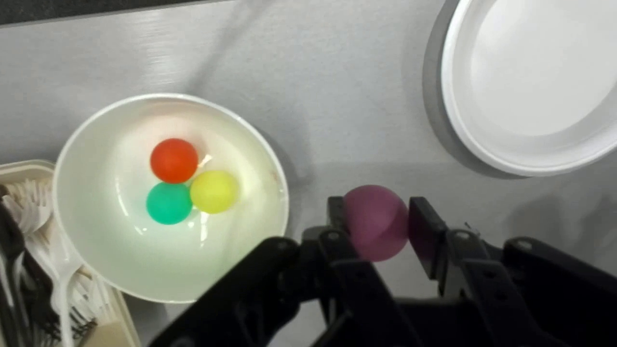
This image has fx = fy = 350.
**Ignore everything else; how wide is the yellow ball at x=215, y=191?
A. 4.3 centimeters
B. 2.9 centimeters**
A

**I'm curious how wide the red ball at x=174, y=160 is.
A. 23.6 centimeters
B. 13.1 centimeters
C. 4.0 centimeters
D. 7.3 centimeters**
C

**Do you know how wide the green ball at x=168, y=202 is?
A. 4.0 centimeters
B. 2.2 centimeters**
A

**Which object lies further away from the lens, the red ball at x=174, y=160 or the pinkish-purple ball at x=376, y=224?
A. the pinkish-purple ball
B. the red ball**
B

